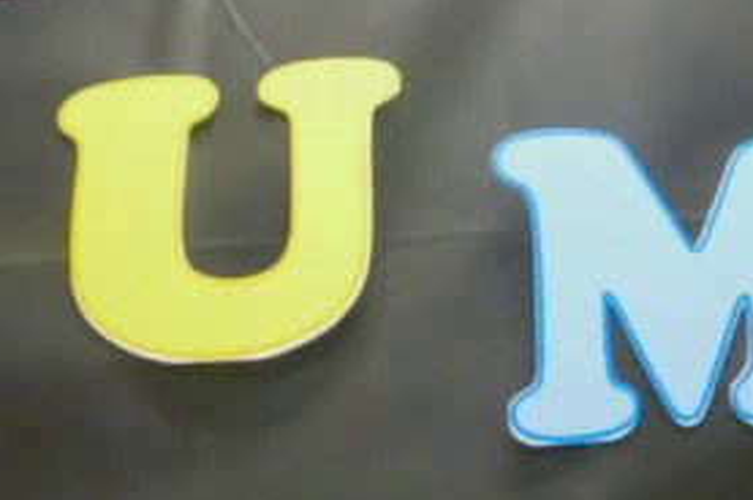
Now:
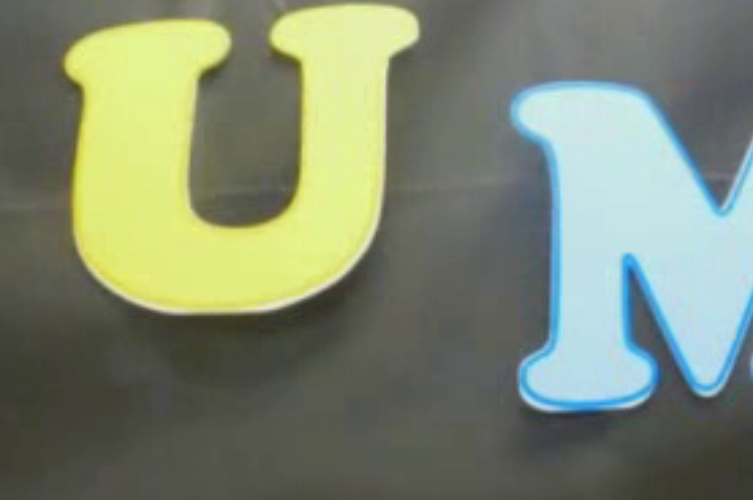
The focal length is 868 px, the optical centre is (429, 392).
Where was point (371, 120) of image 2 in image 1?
[357, 171]
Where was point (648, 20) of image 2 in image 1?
[621, 64]
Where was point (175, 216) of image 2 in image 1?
[170, 267]
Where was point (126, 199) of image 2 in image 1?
[121, 252]
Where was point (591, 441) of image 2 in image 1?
[579, 473]
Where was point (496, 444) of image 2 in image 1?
[488, 479]
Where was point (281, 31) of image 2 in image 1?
[267, 85]
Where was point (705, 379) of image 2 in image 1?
[686, 409]
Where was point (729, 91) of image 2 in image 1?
[700, 131]
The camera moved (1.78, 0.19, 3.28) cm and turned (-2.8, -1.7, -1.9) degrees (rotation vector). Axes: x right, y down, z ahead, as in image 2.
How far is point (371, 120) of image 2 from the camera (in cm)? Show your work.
Same point in image 1: (357, 171)
Lens distortion: too large to triangulate
Depth by eye ≈ 79.2 cm
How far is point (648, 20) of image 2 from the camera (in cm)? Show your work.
Same point in image 1: (621, 64)
Lens distortion: too large to triangulate
Depth by eye ≈ 79.1 cm
